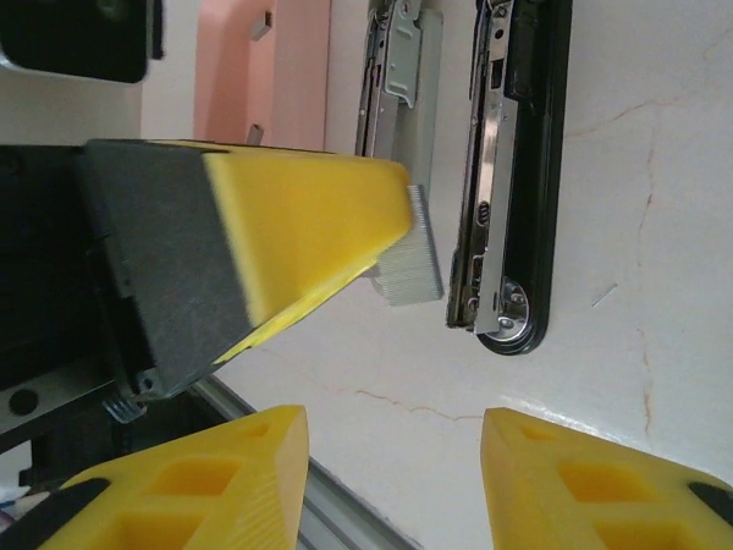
the staples located at 408,263 offset left or right of the gripper ... 0.1 inches right
fingertips → the stapler located at 523,171 ... 5.2 inches
the staples located at 408,263 along-axis offset from the gripper tips ... 1.1 inches
vertical error from the gripper's centerline to the staples located at 408,263, wrist view ... 0.9 inches up
